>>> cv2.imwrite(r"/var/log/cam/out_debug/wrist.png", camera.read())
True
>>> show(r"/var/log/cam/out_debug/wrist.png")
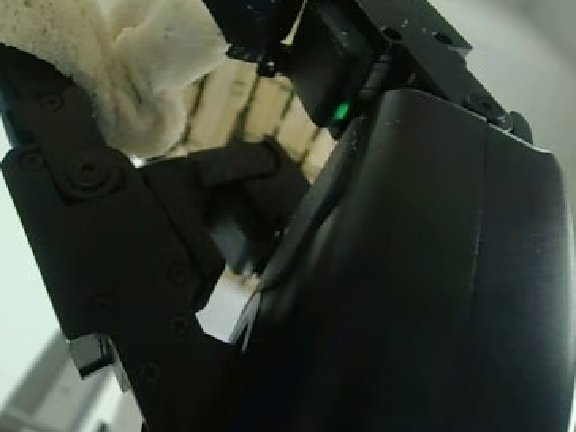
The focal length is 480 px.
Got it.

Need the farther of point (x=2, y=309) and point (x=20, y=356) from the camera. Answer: point (x=20, y=356)
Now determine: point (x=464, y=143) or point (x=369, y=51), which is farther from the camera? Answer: point (x=369, y=51)
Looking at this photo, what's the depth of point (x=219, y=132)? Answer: roughly 3.206 meters
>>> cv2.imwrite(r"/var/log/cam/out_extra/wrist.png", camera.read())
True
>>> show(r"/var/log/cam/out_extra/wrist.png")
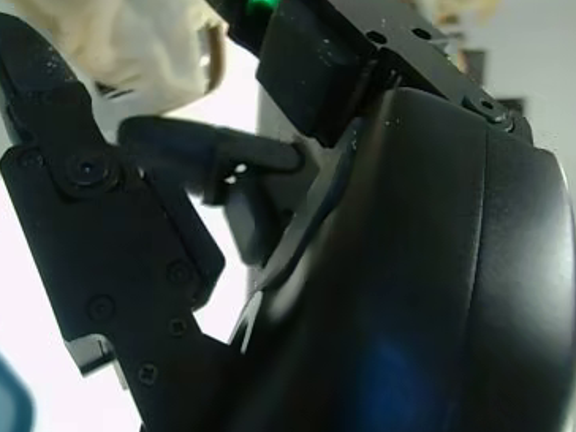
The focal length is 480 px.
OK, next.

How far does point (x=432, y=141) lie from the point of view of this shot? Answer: roughly 0.071 meters
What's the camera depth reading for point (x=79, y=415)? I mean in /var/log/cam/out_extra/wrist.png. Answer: roughly 0.367 meters
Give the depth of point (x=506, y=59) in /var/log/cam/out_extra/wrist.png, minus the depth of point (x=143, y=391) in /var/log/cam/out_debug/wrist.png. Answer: 3.779 meters
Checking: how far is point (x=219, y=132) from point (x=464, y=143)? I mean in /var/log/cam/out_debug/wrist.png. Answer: roughly 3.221 meters
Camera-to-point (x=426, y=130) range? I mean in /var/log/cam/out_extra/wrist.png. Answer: roughly 0.072 meters
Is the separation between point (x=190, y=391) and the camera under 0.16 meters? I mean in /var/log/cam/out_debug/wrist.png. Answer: yes
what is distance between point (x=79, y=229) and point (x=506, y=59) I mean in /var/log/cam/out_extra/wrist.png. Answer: roughly 4.324 meters
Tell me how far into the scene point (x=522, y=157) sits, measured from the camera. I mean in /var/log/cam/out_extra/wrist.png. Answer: roughly 0.075 meters
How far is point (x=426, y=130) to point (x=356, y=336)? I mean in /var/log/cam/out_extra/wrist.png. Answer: roughly 0.034 meters
